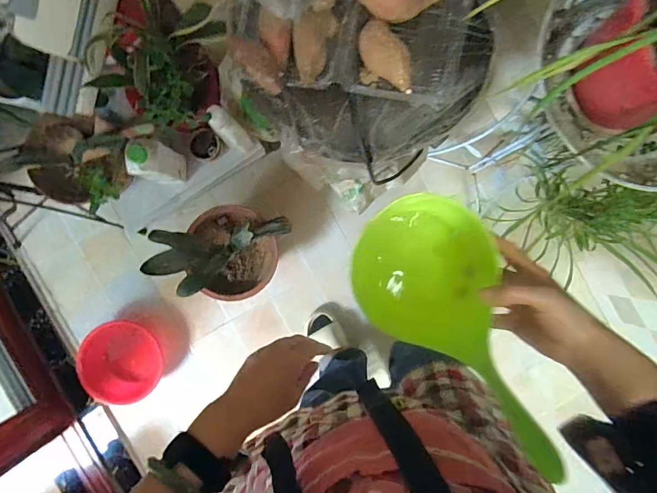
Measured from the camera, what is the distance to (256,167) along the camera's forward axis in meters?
1.337

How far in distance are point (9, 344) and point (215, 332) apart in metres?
0.627

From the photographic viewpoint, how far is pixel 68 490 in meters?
1.321

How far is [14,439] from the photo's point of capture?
1.217m

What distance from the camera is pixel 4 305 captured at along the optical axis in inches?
50.47

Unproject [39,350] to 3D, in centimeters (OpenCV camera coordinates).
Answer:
(-93.1, 33.4, 133.0)

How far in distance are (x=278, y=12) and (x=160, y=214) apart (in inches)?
30.15

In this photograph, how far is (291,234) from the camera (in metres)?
1.357

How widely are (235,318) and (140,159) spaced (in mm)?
604

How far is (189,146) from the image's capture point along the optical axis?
3.802 ft

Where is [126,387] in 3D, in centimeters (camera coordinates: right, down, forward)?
(-63.2, 43.9, 129.1)

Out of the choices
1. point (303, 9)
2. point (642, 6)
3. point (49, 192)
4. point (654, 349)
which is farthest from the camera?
point (654, 349)

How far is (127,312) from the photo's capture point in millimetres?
1364

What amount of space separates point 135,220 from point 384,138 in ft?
2.930

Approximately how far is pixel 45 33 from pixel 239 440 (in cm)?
88.8

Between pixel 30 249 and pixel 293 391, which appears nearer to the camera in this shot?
pixel 293 391

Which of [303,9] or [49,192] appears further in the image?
[49,192]

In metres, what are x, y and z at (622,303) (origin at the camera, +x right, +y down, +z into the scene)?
(0.894, 0.172, 1.260)

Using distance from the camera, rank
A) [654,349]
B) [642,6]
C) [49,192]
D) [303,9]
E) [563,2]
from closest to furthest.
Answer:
[642,6] → [563,2] → [303,9] → [49,192] → [654,349]

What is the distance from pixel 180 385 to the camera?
1317 mm

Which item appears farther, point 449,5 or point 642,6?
point 449,5

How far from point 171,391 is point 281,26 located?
112.6 centimetres

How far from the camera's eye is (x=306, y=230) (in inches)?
54.07
